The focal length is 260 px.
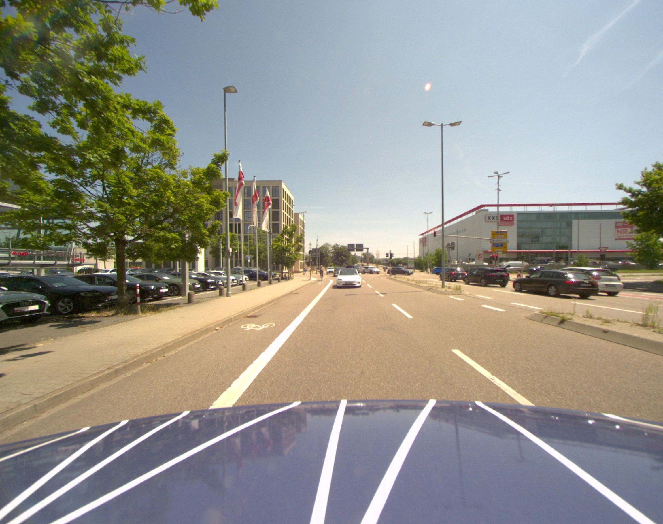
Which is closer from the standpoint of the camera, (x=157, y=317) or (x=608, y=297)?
(x=157, y=317)

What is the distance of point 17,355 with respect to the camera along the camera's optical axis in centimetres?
513

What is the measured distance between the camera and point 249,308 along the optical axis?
10.6 meters

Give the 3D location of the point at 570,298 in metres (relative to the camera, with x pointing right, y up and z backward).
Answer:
(12.94, -1.95, -13.47)

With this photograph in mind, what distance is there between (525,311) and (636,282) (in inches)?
1124

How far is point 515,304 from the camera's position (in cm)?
1047

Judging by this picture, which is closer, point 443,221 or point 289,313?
point 289,313

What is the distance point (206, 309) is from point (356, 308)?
5.71 m

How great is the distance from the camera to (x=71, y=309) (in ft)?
30.9

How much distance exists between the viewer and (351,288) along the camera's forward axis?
1948 centimetres

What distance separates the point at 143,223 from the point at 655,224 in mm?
37199

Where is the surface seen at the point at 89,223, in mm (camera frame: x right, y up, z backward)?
(-7278, 1136, -8336)

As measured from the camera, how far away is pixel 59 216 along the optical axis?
24.6ft

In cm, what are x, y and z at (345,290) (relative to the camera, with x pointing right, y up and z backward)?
(100, -199, -1782)

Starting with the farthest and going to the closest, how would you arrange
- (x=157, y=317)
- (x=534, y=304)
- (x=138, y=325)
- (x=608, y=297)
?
1. (x=608, y=297)
2. (x=534, y=304)
3. (x=157, y=317)
4. (x=138, y=325)

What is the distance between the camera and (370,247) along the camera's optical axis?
59.8 m

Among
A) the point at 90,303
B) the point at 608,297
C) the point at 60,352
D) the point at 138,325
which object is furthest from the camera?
the point at 608,297

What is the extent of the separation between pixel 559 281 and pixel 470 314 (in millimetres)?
8258

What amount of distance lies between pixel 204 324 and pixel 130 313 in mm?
3177

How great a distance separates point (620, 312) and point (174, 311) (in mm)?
16073

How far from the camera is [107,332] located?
6696 millimetres

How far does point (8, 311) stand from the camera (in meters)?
7.22

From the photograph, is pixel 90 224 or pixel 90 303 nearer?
pixel 90 224
